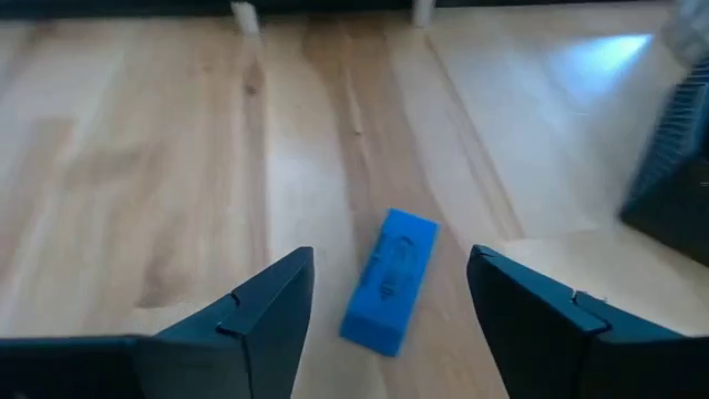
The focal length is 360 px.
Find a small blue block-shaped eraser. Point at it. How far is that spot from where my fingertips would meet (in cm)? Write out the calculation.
Where the fingertips would meet: at (397, 262), depth: about 10.9 cm
Small blue block-shaped eraser: at (389, 279), depth: about 12.2 cm
Forward = object depth - fingertip depth = 12.2 - 10.9 = 1.3 cm
Right of the fingertips: about -0.1 cm
Down from the fingertips: about 0.8 cm
Distance = sqrt(forward^2 + right^2 + down^2) = sqrt(1.3^2 + (-0.1)^2 + 0.8^2) = 1.5 cm
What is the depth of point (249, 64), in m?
0.19
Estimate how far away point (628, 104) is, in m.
0.19
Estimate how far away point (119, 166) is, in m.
0.15
